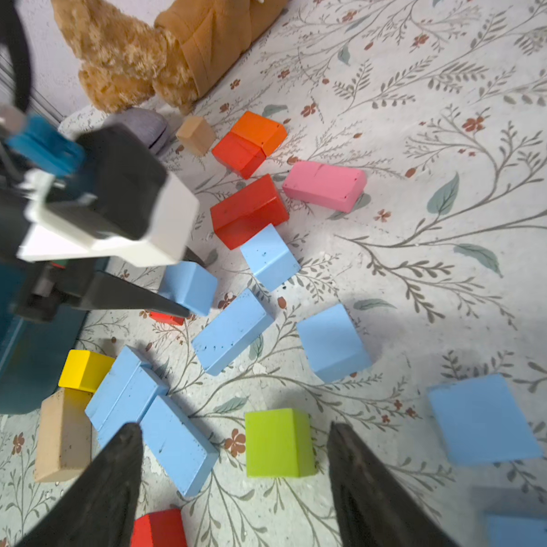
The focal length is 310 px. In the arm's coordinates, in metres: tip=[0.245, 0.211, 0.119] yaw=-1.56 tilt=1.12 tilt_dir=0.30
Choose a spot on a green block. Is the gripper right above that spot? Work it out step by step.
Green block: at (280, 454)
Spot straight below the gripper: (333, 461)
Error right in the image ≈ -0.020 m
Error up in the image ≈ 0.002 m
Image right, in the arm's axes = (cos(yaw), sin(yaw)) = (cos(-1.56), sin(-1.56)) = (0.011, -1.000)
Image up, in the arm's axes = (-sin(yaw), cos(yaw)) = (1.000, 0.011)
Move = error right * image right + error up * image up = -0.020 * (0.011, -1.000) + 0.002 * (1.000, 0.011) = (0.002, 0.020) m
New position = tip + move = (0.245, 0.211) + (0.002, 0.020) = (0.247, 0.231) m
Distance to move = sqrt(0.002^2 + 0.020^2) = 0.02010 m
Lined up (within 0.02 m)? 0.02010 >= 0.02, so no
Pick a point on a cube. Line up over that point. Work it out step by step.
Cube: at (337, 356)
Spot straight below the gripper: (333, 461)
Error right in the image ≈ 0.017 m
Error up in the image ≈ 0.045 m
Image right, in the arm's axes = (cos(yaw), sin(yaw)) = (cos(-1.56), sin(-1.56)) = (0.011, -1.000)
Image up, in the arm's axes = (-sin(yaw), cos(yaw)) = (1.000, 0.011)
Move = error right * image right + error up * image up = 0.017 * (0.011, -1.000) + 0.045 * (1.000, 0.011) = (0.045, -0.017) m
New position = tip + move = (0.245, 0.211) + (0.045, -0.017) = (0.290, 0.194) m
Distance to move = sqrt(0.045^2 + (-0.017)^2) = 0.048 m
Already lined up (within 0.02 m)? 0.048 >= 0.02, so no
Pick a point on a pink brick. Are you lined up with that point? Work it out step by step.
Pink brick: at (325, 185)
Spot straight below the gripper: (333, 461)
Error right in the image ≈ 0.028 m (measured parallel to the ground, though from here the point appears left of the landing spot)
Error up in the image ≈ 0.173 m
Image right, in the arm's axes = (cos(yaw), sin(yaw)) = (cos(-1.56), sin(-1.56)) = (0.011, -1.000)
Image up, in the arm's axes = (-sin(yaw), cos(yaw)) = (1.000, 0.011)
Move = error right * image right + error up * image up = 0.028 * (0.011, -1.000) + 0.173 * (1.000, 0.011) = (0.173, -0.026) m
New position = tip + move = (0.245, 0.211) + (0.173, -0.026) = (0.418, 0.185) m
Distance to move = sqrt(0.173^2 + (-0.026)^2) = 0.175 m
Lined up (within 0.02 m)? 0.175 >= 0.02, so no
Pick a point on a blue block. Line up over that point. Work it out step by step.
Blue block: at (480, 418)
Spot straight below the gripper: (333, 461)
Error right in the image ≈ 0.071 m
Error up in the image ≈ 0.012 m
Image right, in the arm's axes = (cos(yaw), sin(yaw)) = (cos(-1.56), sin(-1.56)) = (0.011, -1.000)
Image up, in the arm's axes = (-sin(yaw), cos(yaw)) = (1.000, 0.011)
Move = error right * image right + error up * image up = 0.071 * (0.011, -1.000) + 0.012 * (1.000, 0.011) = (0.013, -0.071) m
New position = tip + move = (0.245, 0.211) + (0.013, -0.071) = (0.258, 0.140) m
Distance to move = sqrt(0.013^2 + (-0.071)^2) = 0.072 m
Already lined up (within 0.02 m)? 0.072 >= 0.02, so no
